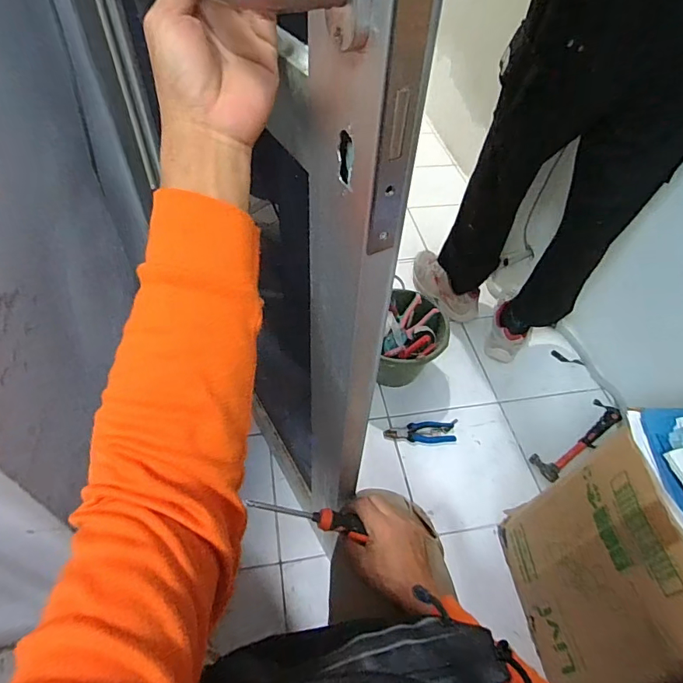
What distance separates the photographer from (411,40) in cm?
23.4

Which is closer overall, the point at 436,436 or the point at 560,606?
the point at 560,606

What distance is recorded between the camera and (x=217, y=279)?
0.992 ft

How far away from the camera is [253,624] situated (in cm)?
82.8

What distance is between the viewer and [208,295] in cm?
29.9

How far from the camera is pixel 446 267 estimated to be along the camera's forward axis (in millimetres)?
1307

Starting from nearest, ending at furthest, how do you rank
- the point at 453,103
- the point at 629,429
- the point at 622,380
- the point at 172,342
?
the point at 172,342, the point at 629,429, the point at 622,380, the point at 453,103

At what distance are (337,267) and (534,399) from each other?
989 millimetres

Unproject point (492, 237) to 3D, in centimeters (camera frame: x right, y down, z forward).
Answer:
(37.8, -26.1, 114.4)

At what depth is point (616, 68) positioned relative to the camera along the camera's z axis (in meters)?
0.771

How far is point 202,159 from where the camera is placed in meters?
0.303

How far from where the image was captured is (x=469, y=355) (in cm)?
128.7

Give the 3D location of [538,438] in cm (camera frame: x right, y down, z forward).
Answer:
(48.8, 24.0, 112.6)

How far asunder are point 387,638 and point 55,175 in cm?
63.8

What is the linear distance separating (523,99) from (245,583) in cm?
108.5

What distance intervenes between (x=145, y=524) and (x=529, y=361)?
121.2 centimetres

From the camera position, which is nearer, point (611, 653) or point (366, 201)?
point (366, 201)

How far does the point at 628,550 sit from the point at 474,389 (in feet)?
2.075

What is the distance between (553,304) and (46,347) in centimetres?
109.4

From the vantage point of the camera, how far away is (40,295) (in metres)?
0.493

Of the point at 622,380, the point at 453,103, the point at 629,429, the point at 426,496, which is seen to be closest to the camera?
the point at 629,429

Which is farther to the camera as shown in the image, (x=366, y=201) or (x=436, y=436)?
(x=436, y=436)

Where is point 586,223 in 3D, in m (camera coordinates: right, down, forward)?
(0.550, -0.264, 1.019)
